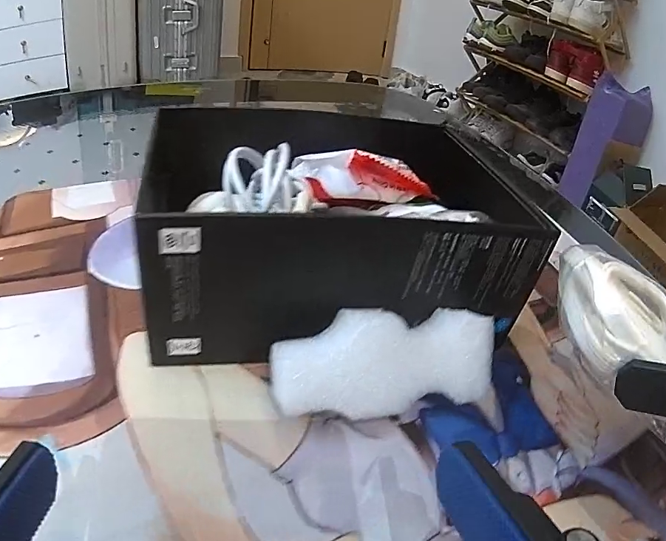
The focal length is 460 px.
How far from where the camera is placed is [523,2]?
1345 mm

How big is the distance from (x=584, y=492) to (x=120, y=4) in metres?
1.928

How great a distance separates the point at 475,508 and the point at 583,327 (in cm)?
8.6

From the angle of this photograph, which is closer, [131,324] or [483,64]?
[131,324]

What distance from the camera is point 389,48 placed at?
8.315 ft

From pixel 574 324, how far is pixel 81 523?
0.184m

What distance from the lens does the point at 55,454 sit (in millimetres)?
134

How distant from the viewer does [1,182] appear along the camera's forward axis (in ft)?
0.935

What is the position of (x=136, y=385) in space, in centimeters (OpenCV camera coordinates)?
(-7.9, 4.6, 16.8)

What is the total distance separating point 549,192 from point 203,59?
166.2 centimetres

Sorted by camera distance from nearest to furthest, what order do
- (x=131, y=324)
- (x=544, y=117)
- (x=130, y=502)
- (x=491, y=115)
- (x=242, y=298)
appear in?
(x=130, y=502), (x=242, y=298), (x=131, y=324), (x=544, y=117), (x=491, y=115)

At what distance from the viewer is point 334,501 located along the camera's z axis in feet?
0.483

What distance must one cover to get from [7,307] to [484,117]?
1.971 m

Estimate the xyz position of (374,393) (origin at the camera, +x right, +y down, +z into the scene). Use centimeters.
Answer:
(1.6, 4.4, 16.1)

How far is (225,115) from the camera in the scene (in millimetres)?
229

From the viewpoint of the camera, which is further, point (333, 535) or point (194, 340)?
point (194, 340)

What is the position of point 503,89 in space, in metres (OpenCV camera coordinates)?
(0.727, -0.744, 1.685)

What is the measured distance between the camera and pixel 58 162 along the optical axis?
31.8 cm

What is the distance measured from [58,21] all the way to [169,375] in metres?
1.853

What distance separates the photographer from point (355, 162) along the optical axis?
8.16 inches

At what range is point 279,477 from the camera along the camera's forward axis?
15.1cm

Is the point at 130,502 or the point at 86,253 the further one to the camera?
the point at 86,253

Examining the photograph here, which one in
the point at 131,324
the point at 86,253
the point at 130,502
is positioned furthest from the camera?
the point at 86,253
